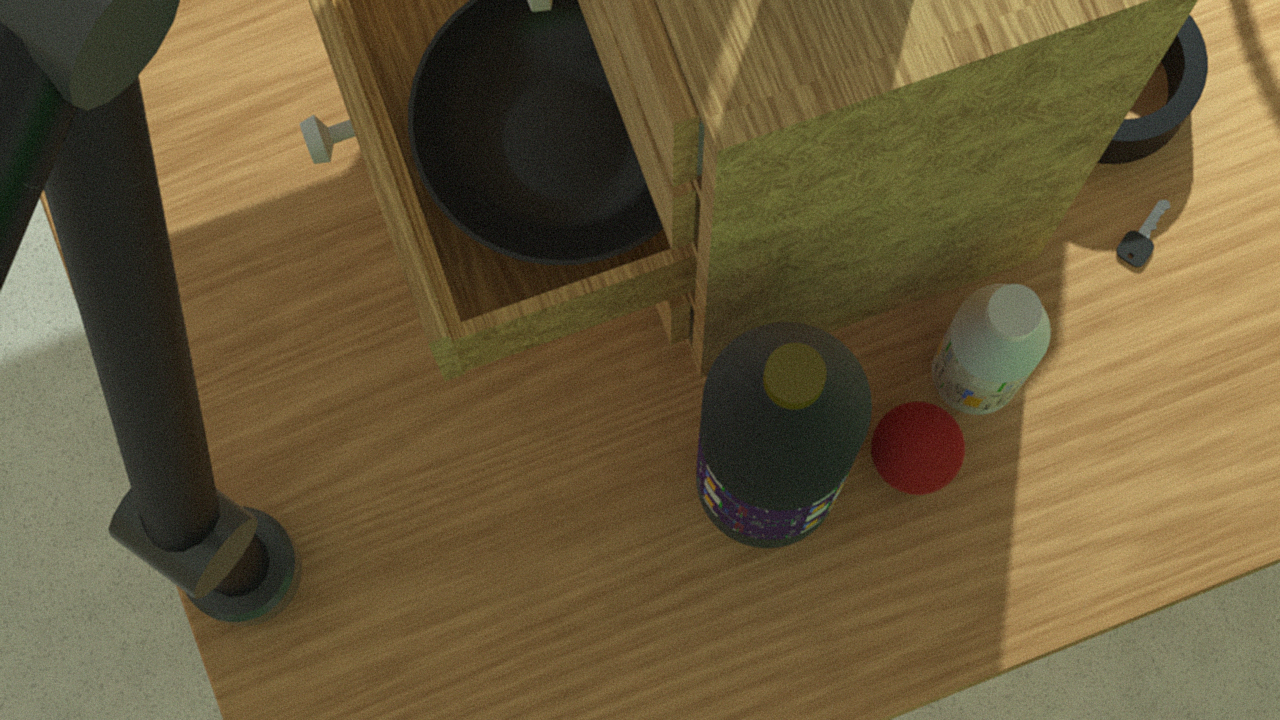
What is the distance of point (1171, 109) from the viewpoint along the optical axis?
1405 millimetres

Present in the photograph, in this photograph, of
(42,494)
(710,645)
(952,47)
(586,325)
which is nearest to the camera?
(952,47)

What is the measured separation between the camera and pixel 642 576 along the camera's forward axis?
4.575 ft

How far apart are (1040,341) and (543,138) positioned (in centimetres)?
30.7

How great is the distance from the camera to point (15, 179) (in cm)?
69.9

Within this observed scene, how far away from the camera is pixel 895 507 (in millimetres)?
1402

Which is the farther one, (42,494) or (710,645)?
(42,494)

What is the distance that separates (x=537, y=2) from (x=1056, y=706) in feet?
3.602

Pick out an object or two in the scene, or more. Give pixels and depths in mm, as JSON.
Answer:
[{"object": "bottle", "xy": [990, 348], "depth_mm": 1287}]

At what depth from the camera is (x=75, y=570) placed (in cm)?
208.0

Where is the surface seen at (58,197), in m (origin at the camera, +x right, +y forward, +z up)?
(-0.207, 0.810, 0.058)

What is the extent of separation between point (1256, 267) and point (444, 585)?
1.788 ft

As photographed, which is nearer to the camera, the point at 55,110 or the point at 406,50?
the point at 55,110

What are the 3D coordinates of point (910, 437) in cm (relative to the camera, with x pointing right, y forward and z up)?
(16.1, 135.5, -4.6)

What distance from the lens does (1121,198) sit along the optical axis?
144.3cm

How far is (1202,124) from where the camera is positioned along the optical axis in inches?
57.19

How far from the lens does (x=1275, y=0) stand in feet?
4.823

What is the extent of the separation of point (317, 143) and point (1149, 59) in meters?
0.458
